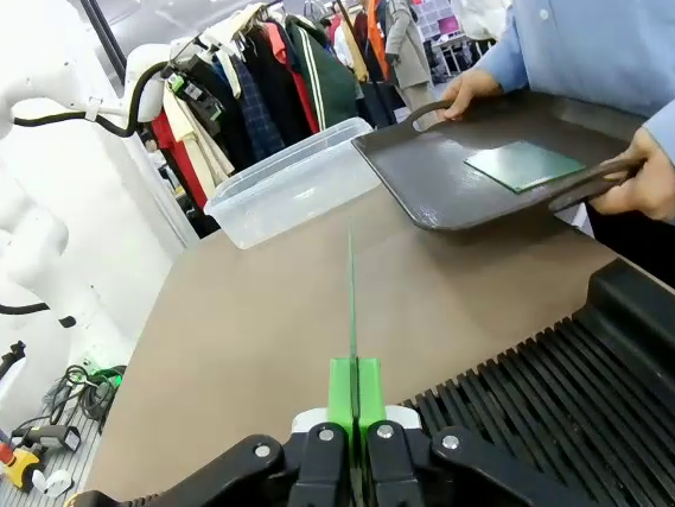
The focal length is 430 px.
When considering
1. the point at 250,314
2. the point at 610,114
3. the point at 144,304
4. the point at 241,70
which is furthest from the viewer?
the point at 144,304

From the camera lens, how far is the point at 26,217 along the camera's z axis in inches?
29.46

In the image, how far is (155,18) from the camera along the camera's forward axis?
4177 millimetres

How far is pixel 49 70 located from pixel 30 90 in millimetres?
61

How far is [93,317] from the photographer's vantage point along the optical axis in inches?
32.79

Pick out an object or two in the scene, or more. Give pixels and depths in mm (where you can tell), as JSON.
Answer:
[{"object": "rack", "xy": [585, 407], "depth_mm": 207}, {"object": "PCB", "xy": [351, 308]}]

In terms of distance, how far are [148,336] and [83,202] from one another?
1.45m

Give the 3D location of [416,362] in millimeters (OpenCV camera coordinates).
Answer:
(65, 89, 336)

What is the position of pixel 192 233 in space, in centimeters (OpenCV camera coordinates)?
(-80.9, -11.5, 229.8)

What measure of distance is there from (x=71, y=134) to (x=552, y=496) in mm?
2082

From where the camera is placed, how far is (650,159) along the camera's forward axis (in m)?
0.25

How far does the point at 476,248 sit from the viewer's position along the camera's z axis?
17.61 inches

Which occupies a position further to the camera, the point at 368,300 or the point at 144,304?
the point at 144,304

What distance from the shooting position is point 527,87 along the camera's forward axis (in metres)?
0.59

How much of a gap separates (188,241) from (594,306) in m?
2.16

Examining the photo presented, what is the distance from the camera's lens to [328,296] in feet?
1.63

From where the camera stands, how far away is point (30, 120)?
2.643ft
